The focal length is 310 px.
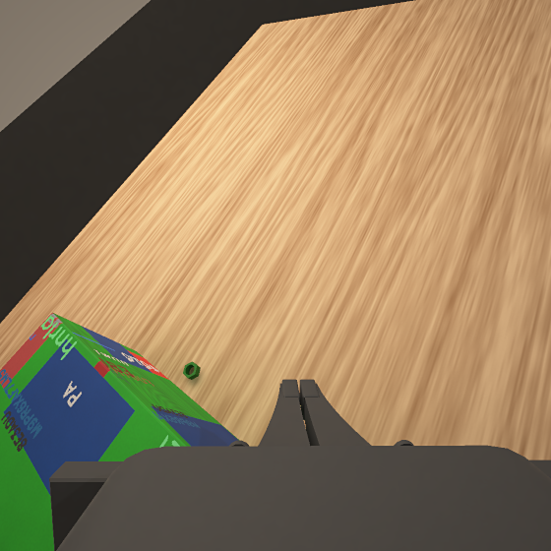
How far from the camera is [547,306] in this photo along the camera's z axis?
16.5 centimetres

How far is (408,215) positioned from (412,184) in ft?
0.100

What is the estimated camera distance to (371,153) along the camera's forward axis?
0.873 ft

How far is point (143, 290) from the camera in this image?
269mm

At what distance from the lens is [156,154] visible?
38.4 centimetres

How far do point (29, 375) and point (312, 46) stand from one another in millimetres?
452

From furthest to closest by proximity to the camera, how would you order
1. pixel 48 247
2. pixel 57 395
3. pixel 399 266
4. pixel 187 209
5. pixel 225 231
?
pixel 48 247 → pixel 187 209 → pixel 225 231 → pixel 399 266 → pixel 57 395

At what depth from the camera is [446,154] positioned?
9.42 inches

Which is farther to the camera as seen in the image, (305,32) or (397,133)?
(305,32)

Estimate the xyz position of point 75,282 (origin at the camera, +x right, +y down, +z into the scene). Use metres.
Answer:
(-0.196, 0.007, 0.305)

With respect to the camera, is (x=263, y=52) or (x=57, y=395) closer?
(x=57, y=395)

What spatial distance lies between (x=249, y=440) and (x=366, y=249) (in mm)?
143

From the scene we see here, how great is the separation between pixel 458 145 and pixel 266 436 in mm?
257

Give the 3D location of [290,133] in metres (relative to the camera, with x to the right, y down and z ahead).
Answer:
(0.016, -0.145, 0.318)

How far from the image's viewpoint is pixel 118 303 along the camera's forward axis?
27.1 centimetres

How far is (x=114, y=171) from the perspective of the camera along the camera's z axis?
6.888ft

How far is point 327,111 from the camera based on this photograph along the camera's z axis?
317 mm

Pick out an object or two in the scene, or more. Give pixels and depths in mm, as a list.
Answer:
- box [81, 419]: 135 mm
- nut [188, 369]: 213 mm
